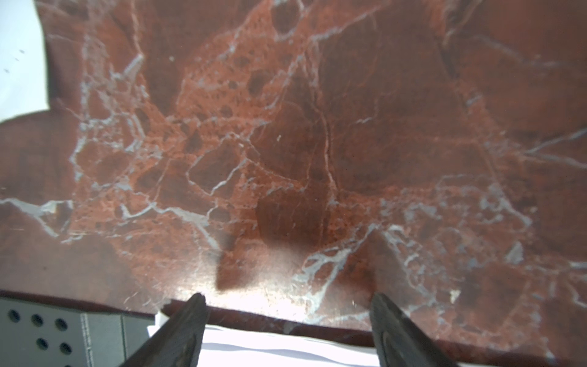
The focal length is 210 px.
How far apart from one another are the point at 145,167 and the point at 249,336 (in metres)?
0.092

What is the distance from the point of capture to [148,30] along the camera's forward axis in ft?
0.282

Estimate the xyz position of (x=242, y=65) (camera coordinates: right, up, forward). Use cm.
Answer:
(-1.8, 4.6, 8.5)

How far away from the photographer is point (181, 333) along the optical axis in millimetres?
73

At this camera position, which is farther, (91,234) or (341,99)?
(91,234)

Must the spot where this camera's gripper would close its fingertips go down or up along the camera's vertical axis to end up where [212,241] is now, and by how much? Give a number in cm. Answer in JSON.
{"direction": "up", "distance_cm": 2.5}

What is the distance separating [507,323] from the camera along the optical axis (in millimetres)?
93

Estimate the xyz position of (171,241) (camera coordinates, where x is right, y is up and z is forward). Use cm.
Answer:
(-5.7, -2.6, 10.2)

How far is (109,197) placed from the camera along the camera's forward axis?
0.101m

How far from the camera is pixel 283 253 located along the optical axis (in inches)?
3.83

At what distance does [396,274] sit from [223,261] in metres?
0.081

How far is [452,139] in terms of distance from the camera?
0.269ft

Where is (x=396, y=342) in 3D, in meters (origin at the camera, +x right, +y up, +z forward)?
(0.039, -0.052, 0.073)

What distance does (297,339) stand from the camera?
4.01 inches

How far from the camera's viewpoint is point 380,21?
77 millimetres

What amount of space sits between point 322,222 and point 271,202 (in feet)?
0.080

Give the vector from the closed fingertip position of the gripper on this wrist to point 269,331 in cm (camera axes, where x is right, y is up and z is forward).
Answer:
(-0.7, -1.9, 1.1)

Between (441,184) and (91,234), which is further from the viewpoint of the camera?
(91,234)

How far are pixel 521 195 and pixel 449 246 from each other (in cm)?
3.2

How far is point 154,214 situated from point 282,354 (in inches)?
3.60

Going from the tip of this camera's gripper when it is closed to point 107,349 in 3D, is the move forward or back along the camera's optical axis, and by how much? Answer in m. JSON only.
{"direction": "forward", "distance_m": 0.021}

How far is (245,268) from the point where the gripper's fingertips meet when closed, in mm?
24

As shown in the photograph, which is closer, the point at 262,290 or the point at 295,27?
the point at 295,27

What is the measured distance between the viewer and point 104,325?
113 mm
